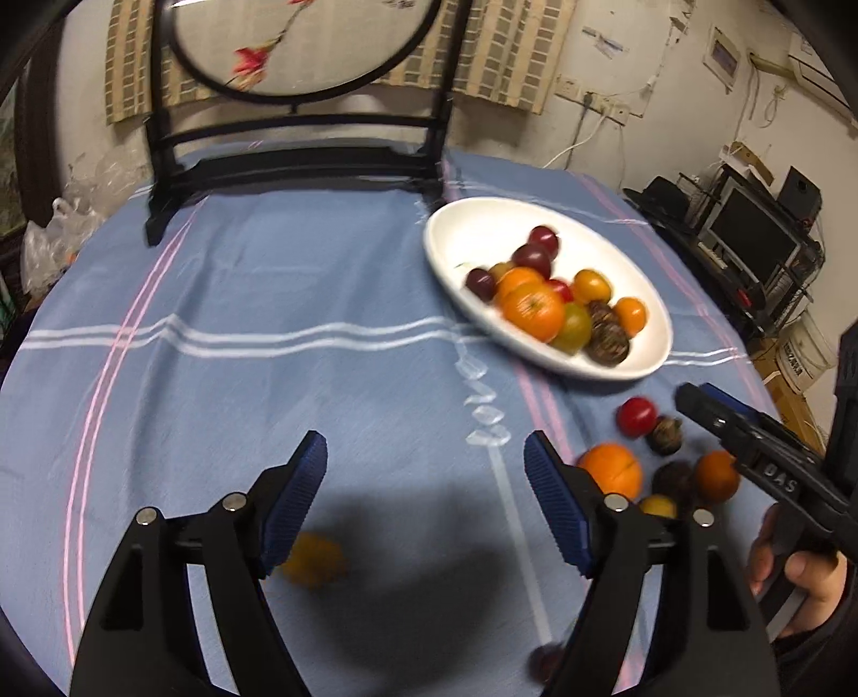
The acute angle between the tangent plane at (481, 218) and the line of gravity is 54 deg.
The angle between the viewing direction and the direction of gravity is 41 deg.
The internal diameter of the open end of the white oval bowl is 10 inches.
